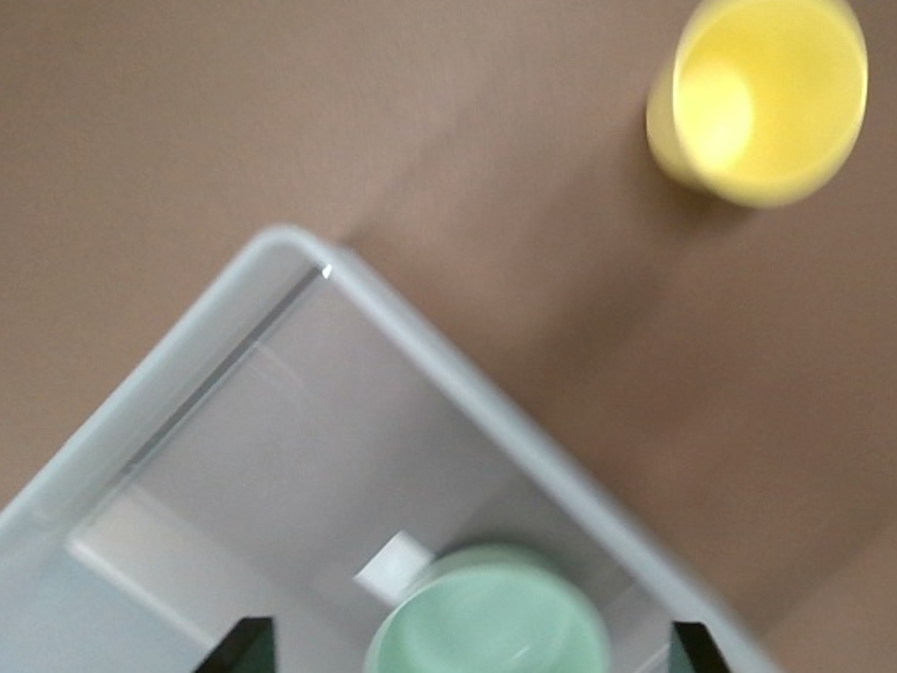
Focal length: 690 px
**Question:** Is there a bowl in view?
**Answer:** Yes.

